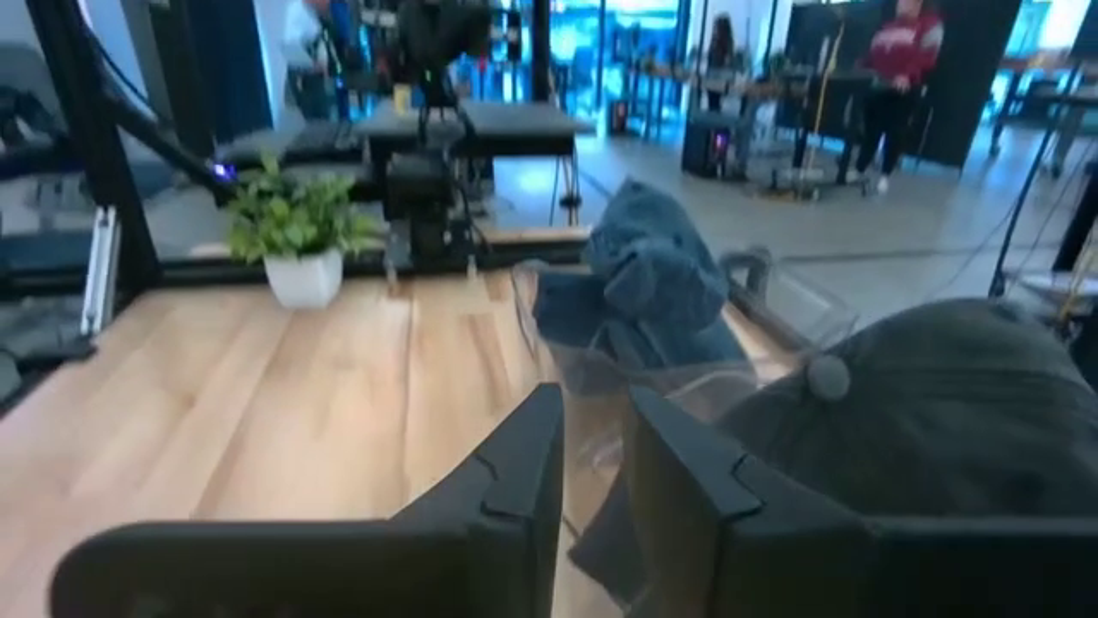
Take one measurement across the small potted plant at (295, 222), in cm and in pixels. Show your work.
Physical size ≈ 15.7 cm
Edge pixels: (245, 172), (342, 269)
Size in pixels = √((342 - 245)² + (269 - 172)²) = 137 px
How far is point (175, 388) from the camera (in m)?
0.500
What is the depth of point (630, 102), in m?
4.732
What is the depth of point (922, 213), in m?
3.618
